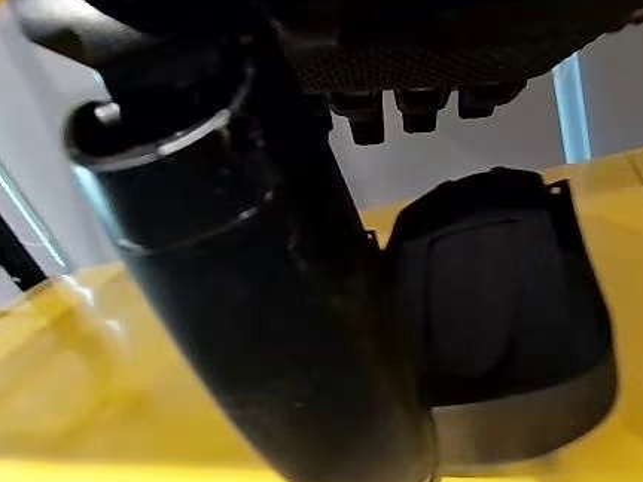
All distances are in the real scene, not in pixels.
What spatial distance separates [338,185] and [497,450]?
114mm

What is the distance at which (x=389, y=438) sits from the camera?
0.08 m

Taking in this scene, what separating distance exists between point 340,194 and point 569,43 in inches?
1.50

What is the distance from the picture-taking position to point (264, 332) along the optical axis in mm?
63

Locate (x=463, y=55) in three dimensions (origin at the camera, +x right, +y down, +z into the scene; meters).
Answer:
(0.020, -0.026, 0.062)

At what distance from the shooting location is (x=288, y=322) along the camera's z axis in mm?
63

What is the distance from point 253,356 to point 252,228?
2.0cm

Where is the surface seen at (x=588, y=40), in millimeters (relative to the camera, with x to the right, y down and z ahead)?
(37, -28, 59)

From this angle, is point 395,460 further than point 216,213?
Yes

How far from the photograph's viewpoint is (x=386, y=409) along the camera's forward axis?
7.5 cm

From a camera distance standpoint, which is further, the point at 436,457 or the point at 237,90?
the point at 436,457

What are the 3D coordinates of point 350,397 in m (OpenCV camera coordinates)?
(0.005, 0.025, 0.071)

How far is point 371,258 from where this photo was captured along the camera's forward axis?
0.232 feet

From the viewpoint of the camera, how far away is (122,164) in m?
0.05

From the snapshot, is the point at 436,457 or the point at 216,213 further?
the point at 436,457

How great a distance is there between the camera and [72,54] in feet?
0.19

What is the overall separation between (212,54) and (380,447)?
0.216ft

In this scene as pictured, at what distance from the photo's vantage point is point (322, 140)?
0.07 meters

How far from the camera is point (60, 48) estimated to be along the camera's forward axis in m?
0.06
